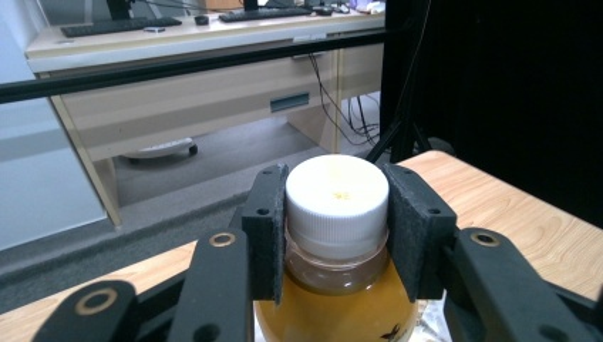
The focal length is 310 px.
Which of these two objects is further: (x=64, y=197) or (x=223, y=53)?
(x=64, y=197)

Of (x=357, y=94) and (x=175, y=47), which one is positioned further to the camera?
(x=357, y=94)

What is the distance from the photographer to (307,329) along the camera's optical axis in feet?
0.253

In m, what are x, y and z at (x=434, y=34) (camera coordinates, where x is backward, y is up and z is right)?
(-1.306, 0.579, 0.564)

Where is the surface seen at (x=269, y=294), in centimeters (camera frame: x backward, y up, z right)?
(-7.4, -2.9, -0.8)

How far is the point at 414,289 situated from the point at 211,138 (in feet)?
6.774

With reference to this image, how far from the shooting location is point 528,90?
1170 mm

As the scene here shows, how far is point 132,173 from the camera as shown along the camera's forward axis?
172.0 centimetres

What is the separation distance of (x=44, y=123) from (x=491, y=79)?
170.4cm

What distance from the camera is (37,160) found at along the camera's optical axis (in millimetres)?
1081

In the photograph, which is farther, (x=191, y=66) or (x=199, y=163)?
(x=199, y=163)

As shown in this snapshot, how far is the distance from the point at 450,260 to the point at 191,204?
1521 mm

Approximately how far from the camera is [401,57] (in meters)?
1.385

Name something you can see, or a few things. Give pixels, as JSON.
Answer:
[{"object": "white cap", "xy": [337, 204]}]

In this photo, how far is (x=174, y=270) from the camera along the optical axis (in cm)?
39.9

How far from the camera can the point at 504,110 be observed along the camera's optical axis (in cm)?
127.4

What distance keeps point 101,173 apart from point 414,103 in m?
1.428

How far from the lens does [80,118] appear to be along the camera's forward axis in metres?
1.120
